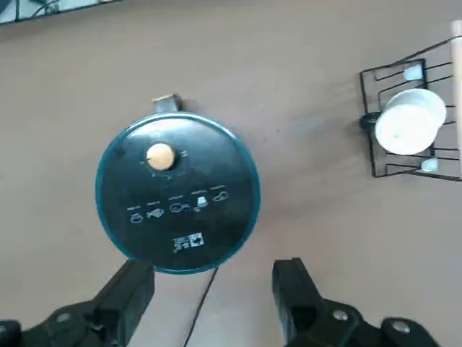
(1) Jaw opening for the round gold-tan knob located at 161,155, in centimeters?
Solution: 3.2 centimeters
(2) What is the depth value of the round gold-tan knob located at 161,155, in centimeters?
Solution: 32.5 centimeters
